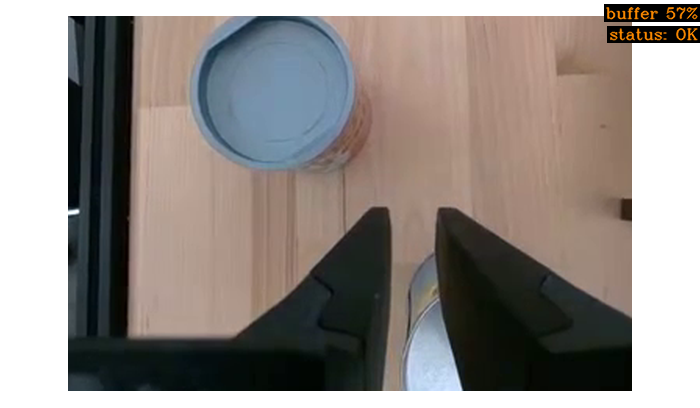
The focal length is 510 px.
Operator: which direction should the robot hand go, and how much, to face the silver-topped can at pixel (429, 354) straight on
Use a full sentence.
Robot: In the wrist camera view, aligning the jaws with the silver-topped can at pixel (429, 354) takes a move of 0.8 cm to the right and 6.7 cm down.
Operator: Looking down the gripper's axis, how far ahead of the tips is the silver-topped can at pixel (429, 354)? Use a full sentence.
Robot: The silver-topped can at pixel (429, 354) lies ahead of the gripper tips, along the gripper axis, by 3.5 cm.
